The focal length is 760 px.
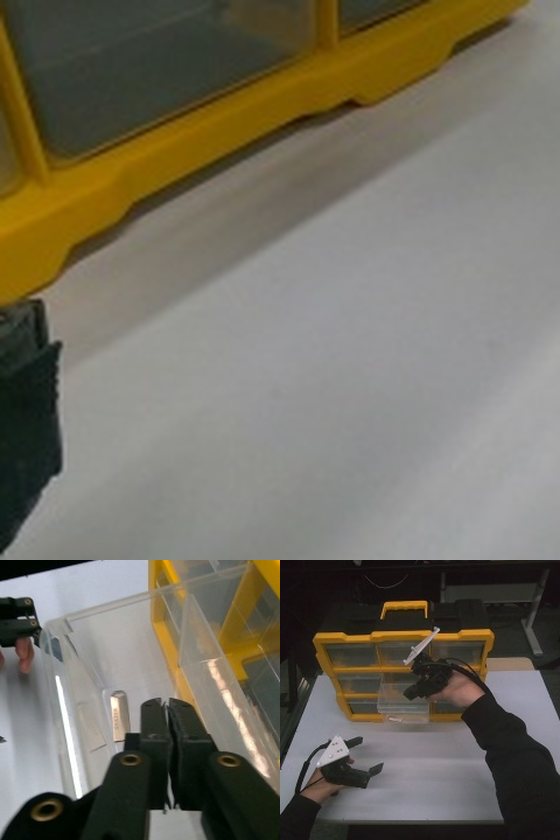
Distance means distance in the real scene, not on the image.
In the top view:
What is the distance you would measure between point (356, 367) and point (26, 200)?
10.4 centimetres

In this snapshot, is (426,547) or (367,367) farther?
(367,367)

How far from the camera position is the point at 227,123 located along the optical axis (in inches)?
10.12

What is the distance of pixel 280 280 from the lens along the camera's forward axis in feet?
0.766

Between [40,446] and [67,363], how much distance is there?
131 mm

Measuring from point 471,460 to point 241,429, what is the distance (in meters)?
0.057

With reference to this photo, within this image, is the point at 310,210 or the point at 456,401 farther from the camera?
the point at 310,210

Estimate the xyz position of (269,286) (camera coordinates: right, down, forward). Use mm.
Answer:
(-3, 2, 231)

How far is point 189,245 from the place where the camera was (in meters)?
0.248

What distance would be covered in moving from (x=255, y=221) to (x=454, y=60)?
5.58 inches

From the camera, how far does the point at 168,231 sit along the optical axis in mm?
255

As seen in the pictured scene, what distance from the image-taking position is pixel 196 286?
0.765 ft

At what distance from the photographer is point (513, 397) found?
192 millimetres

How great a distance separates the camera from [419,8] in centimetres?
31.6

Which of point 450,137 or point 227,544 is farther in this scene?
point 450,137

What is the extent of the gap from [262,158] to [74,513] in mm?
151

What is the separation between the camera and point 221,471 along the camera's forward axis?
18.3cm

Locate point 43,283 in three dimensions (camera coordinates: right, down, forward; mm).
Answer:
(-68, 1, 229)

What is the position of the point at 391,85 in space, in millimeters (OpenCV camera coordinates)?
(46, -80, 306)

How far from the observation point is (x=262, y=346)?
0.213 meters

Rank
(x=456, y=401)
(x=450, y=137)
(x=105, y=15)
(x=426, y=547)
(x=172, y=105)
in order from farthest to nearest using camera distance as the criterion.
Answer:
(x=450, y=137), (x=172, y=105), (x=105, y=15), (x=456, y=401), (x=426, y=547)

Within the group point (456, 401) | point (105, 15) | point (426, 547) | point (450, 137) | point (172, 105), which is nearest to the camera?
point (426, 547)

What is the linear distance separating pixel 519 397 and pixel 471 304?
0.037 meters
